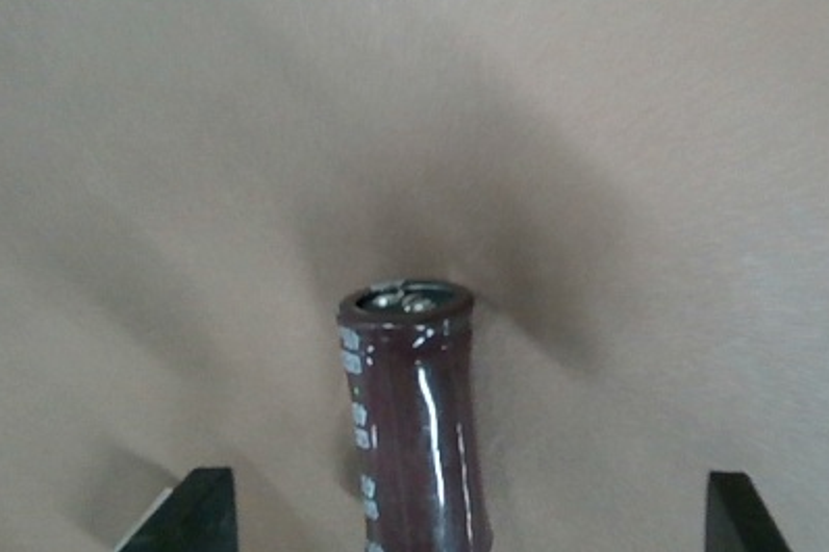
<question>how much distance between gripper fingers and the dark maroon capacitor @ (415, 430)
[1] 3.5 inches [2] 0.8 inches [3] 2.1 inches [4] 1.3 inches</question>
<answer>2</answer>
